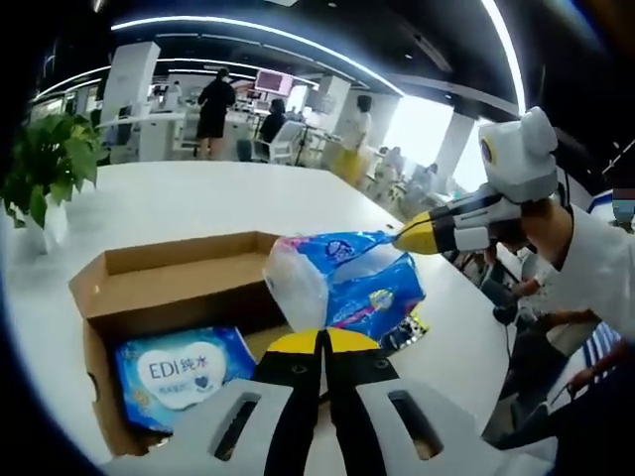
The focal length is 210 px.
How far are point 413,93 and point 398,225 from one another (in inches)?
206.99

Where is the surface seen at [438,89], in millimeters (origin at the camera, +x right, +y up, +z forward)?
(2455, 3193, 3224)

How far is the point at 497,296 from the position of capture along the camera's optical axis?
1110mm

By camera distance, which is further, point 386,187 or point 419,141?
point 419,141

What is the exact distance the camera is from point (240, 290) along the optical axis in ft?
0.719

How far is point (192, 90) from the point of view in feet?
12.216

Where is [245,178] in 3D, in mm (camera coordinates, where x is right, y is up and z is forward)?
(-298, 219, 723)

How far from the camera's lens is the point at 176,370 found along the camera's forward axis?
0.477 ft

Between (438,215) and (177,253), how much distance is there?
1.223 feet

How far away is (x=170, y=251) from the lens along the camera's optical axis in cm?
27.4

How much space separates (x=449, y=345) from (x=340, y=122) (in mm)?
6241

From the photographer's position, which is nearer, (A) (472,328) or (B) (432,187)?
(A) (472,328)

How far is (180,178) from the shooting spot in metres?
0.562

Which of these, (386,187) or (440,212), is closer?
(440,212)

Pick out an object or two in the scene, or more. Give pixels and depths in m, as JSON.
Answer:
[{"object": "blue-and-white soft pack", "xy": [342, 283], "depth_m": 0.133}, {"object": "open shoe box", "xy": [174, 273], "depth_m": 0.246}]

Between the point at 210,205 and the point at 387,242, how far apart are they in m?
0.480

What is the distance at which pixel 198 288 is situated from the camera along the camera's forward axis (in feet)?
0.668

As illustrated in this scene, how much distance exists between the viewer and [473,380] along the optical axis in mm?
257
